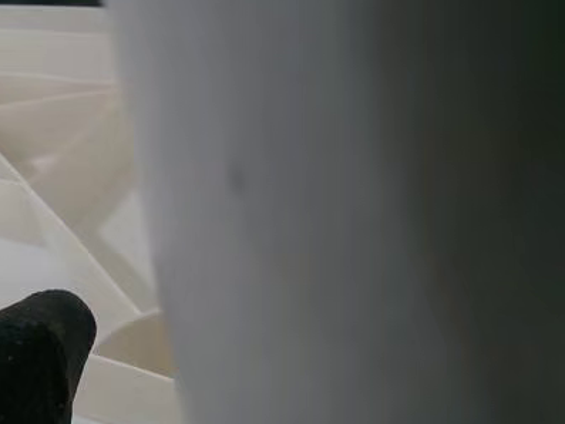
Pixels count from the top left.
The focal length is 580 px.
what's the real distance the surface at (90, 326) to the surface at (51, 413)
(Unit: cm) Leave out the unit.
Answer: 2.4
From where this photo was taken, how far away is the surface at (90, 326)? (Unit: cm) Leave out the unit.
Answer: 9.9
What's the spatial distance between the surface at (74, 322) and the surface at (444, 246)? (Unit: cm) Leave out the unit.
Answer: 6.0
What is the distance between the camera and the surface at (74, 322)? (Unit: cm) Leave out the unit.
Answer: 9.1
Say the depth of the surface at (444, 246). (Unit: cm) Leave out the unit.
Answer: 9.3
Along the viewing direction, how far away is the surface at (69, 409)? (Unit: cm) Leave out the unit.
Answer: 8.4
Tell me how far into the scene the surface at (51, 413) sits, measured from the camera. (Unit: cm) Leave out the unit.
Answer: 7.6
